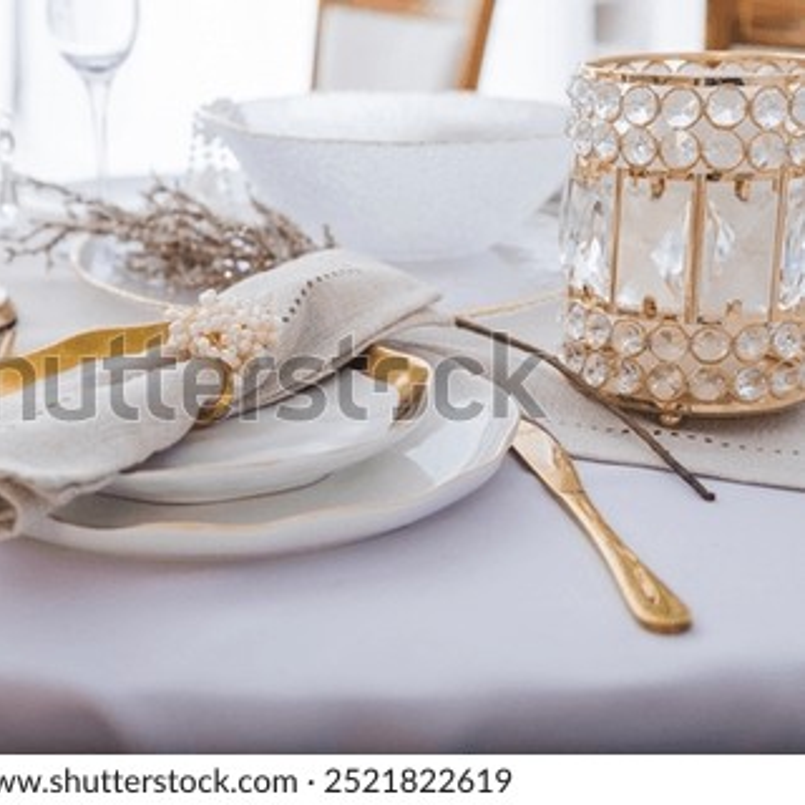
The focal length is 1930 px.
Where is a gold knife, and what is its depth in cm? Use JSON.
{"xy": [599, 532], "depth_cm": 90.2}
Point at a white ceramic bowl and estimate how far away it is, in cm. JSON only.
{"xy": [398, 164], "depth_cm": 123.0}
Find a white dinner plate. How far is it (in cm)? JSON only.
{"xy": [313, 506], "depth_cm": 90.6}
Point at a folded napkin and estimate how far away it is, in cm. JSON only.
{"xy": [147, 396], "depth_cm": 92.8}
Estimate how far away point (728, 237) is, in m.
0.989
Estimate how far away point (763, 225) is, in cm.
98.6
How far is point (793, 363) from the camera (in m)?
1.005
